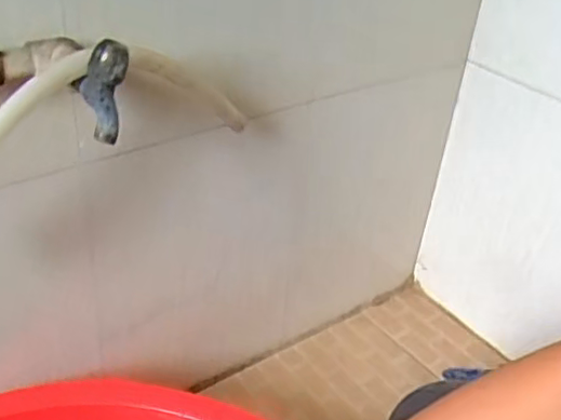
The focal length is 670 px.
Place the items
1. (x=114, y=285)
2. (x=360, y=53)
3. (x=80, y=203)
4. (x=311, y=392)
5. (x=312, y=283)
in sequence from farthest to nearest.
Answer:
(x=312, y=283) → (x=311, y=392) → (x=360, y=53) → (x=114, y=285) → (x=80, y=203)

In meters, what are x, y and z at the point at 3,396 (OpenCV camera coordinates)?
(-0.318, 0.216, 0.739)

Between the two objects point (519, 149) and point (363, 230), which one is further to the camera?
point (363, 230)

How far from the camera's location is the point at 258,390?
101.6 centimetres

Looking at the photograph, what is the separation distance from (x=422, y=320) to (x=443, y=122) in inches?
13.88

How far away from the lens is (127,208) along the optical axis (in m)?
0.74

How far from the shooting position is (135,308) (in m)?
0.82

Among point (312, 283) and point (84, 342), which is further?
point (312, 283)

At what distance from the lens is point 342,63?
89.1cm

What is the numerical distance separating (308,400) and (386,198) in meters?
0.36

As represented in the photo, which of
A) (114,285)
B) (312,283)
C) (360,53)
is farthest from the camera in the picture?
(312,283)

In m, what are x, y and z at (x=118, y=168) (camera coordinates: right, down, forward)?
(-0.172, -0.044, 0.697)

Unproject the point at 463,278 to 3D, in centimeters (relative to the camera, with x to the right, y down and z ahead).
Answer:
(32.0, 12.0, 120.1)

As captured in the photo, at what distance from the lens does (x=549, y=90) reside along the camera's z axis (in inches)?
36.86

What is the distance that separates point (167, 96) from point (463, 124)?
1.920 ft

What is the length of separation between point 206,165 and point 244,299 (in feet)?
0.95

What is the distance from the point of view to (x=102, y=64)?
1.680 feet

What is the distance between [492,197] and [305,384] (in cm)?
42.4

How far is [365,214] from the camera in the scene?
113.2 centimetres

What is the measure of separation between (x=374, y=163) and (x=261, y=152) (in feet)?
0.94

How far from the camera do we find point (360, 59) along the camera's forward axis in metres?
0.89

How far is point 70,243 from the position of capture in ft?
2.34

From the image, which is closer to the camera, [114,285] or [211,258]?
[114,285]
